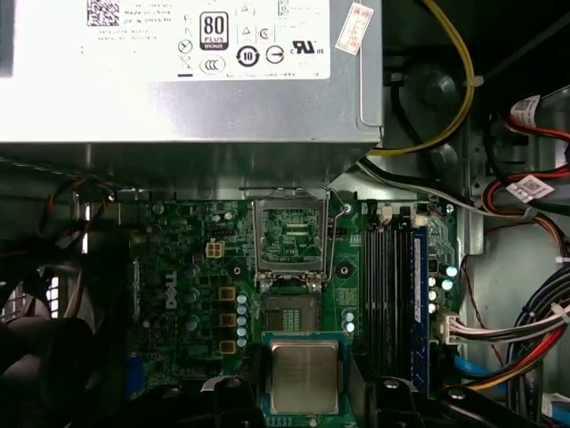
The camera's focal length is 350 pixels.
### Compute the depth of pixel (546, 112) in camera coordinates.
about 0.193 meters

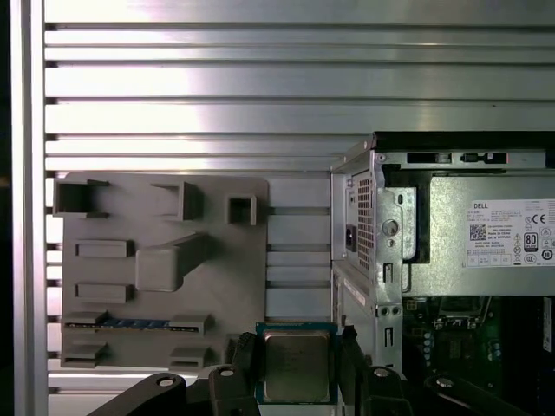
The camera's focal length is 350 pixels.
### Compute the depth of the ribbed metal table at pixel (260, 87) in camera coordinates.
about 0.370 meters

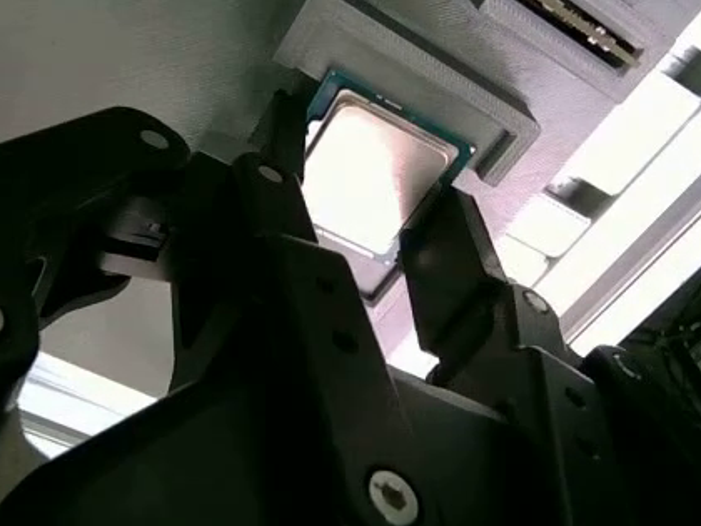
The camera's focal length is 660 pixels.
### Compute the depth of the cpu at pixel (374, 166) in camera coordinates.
about 0.147 meters

